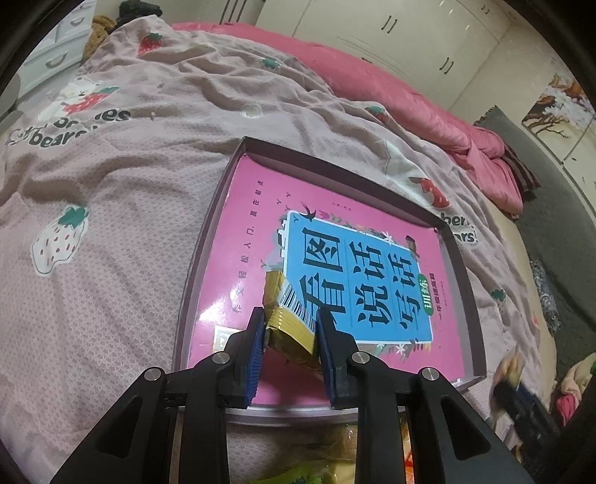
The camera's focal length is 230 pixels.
Does point (424, 257) sit beyond the 100 mm mark from the camera? -> Yes.
If you measured straight from the shallow dark box at (209, 238) to point (202, 90) with a ruler, what would you get (millimeters)? Number only. -> 247
how far is it point (435, 171) to the gold-wrapped snack bar at (289, 317)
Report lengths in millimeters. Number only. -> 487
What depth would a depth sensor at the camera report for the gold-wrapped snack bar at (289, 317) (millimeters)? Number only. -> 107
Which of the two, point (456, 161) or the shallow dark box at (209, 238), is further from the camera? -> point (456, 161)
